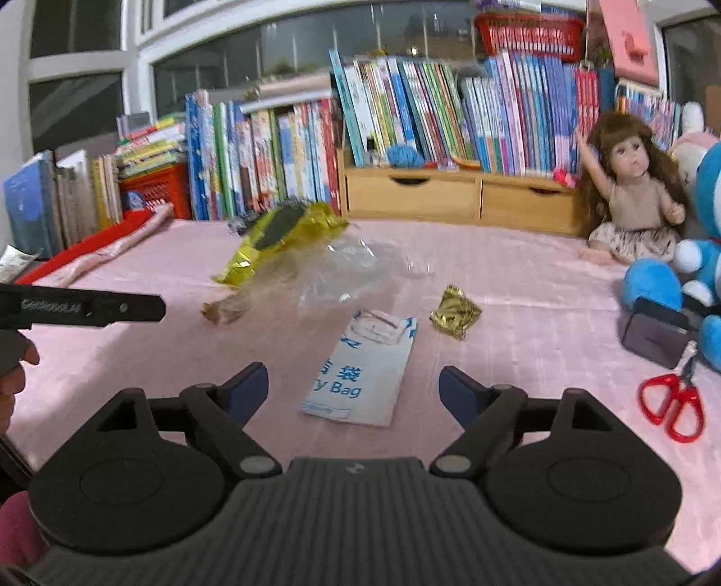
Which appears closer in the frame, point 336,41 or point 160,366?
point 160,366

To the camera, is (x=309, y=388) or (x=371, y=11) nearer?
(x=309, y=388)

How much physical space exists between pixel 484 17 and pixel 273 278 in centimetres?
60.9

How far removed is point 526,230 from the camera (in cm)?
54.9

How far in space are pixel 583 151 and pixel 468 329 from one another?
36.4 centimetres

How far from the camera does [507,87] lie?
0.466 metres

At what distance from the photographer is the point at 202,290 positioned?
1.261 feet

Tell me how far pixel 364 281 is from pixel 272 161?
1.586 ft

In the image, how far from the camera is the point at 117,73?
0.720m

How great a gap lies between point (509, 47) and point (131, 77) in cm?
109.9

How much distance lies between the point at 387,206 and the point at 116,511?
1.982ft

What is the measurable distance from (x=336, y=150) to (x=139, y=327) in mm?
456

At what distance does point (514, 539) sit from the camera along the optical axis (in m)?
0.035

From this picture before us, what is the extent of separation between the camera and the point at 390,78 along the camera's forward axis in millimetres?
552

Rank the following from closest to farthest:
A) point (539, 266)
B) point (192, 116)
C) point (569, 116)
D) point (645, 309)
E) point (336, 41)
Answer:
point (645, 309) < point (539, 266) < point (569, 116) < point (192, 116) < point (336, 41)

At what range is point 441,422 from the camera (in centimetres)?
20.1

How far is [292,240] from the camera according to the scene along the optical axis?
0.318 metres

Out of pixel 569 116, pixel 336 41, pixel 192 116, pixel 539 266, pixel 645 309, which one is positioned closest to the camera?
pixel 645 309

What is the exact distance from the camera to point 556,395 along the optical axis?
0.205 meters

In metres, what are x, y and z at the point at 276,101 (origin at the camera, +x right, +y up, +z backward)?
(-0.160, 0.373, -0.586)

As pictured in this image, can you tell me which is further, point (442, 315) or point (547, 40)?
point (547, 40)

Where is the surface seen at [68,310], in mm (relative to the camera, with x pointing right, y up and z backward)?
(-162, -13, -138)

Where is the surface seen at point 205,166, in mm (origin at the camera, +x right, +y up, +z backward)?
(-331, 268, -656)
